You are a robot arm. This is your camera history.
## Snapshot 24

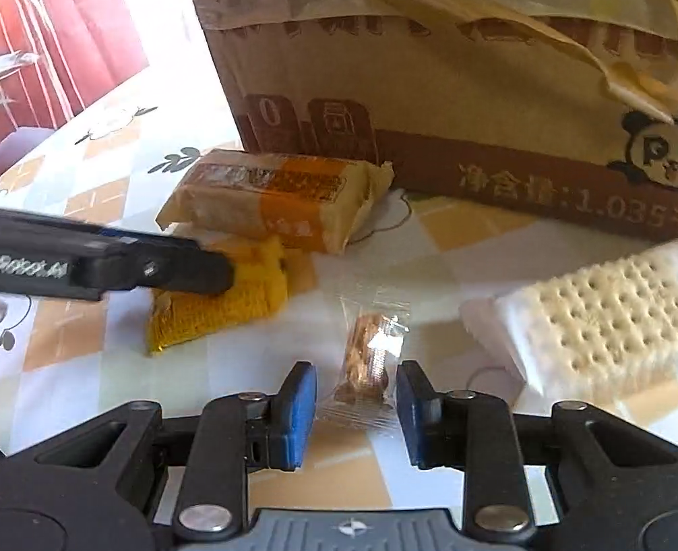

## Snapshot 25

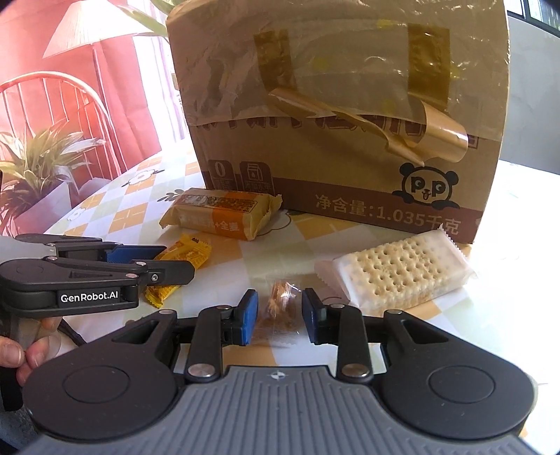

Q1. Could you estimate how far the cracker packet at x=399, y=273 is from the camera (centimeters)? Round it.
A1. 16 centimeters

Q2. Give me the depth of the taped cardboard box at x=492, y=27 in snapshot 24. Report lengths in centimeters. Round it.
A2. 17 centimeters

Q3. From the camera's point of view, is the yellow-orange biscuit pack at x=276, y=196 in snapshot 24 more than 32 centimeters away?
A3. no

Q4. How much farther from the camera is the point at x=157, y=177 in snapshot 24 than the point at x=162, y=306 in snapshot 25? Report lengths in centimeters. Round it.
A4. 14 centimeters

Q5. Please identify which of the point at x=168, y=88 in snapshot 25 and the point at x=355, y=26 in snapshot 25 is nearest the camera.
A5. the point at x=355, y=26 in snapshot 25

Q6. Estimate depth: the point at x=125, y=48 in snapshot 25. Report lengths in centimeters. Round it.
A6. 40 centimeters

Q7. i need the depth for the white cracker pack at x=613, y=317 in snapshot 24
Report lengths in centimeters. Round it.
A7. 16 centimeters

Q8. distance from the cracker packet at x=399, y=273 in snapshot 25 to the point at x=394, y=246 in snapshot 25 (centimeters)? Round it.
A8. 2 centimeters

